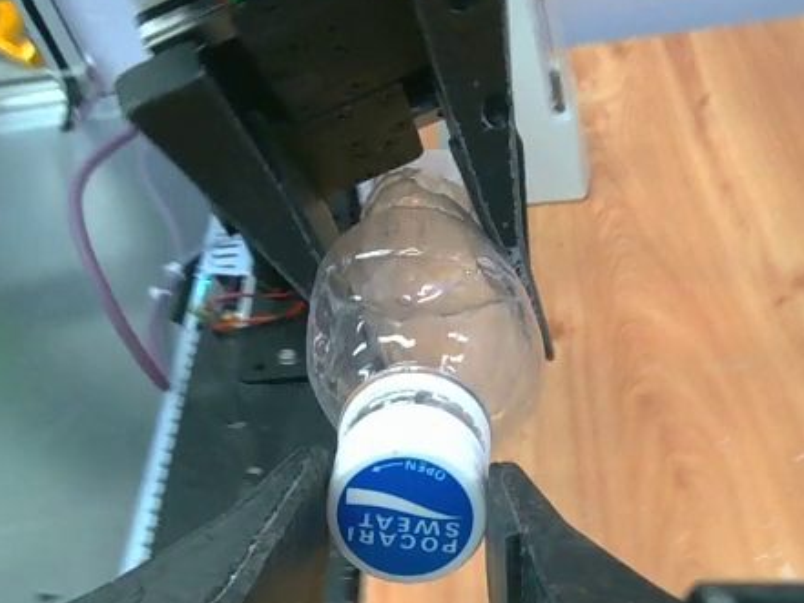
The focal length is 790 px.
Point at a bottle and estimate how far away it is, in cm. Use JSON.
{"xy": [422, 323], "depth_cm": 17.4}
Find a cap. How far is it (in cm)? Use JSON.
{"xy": [411, 454], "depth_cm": 13.1}
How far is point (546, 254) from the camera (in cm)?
54.7
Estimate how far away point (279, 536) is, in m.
0.11
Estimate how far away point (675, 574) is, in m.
0.39
